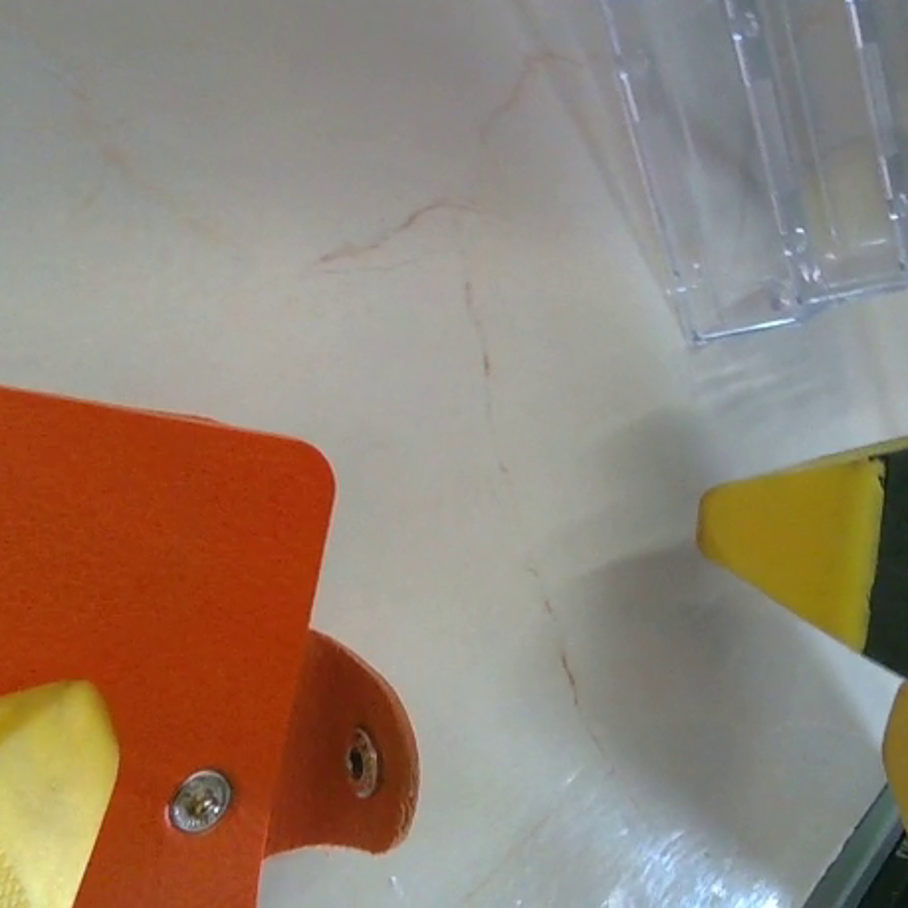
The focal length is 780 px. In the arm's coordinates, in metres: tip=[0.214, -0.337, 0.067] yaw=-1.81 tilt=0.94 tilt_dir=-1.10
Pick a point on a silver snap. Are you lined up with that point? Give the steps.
Silver snap: at (205, 797)
Going straight down, the gripper lands at: (298, 673)
Gap right in the picture ≈ -0.021 m
Gap up in the picture ≈ -0.011 m
Picture right, in the arm's axes = (cos(yaw), sin(yaw)) = (cos(-1.81), sin(-1.81)) = (-0.237, -0.972)
Picture up, in the arm's axes = (-sin(yaw), cos(yaw)) = (0.972, -0.237)
Move = gap right × picture right + gap up × picture up = -0.021 × (-0.237, -0.972) + (-0.011) × (0.972, -0.237) = (-0.006, 0.023) m
Target = tip + move = (0.214, -0.337) + (-0.006, 0.023) = (0.208, -0.314) m
Length of the move = √((-0.006)² + 0.023²) = 0.024 m
Lined up (within 0.02 m)? 0.024 ≥ 0.02, so no
